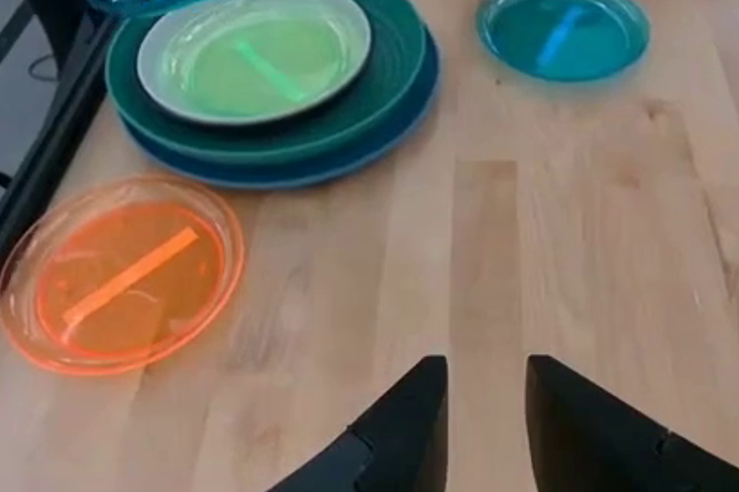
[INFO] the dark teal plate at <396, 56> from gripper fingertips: 0.416 meters
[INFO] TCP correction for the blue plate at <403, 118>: Left 0.035 meters, then up 0.026 meters
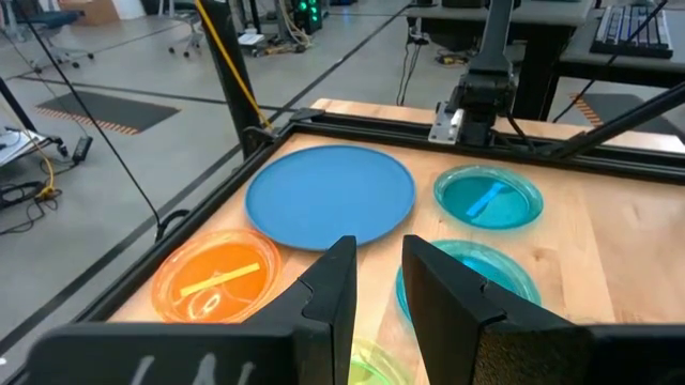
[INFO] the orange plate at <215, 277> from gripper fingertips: 0.384 meters
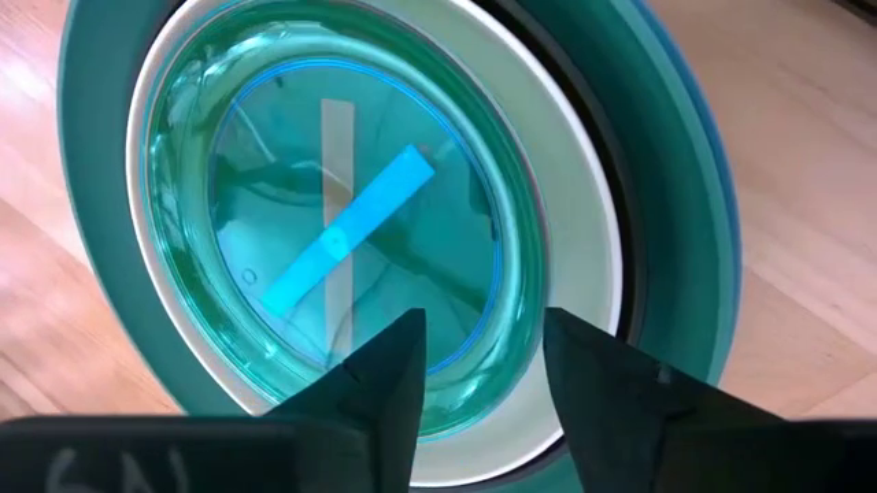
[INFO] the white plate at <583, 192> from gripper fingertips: 0.042 meters
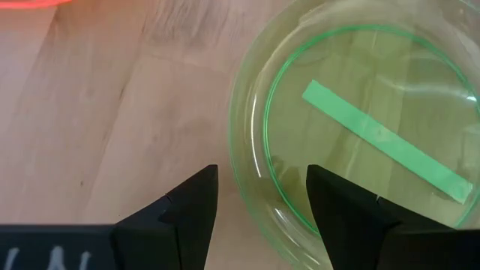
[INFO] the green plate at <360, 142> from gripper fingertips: 0.054 meters
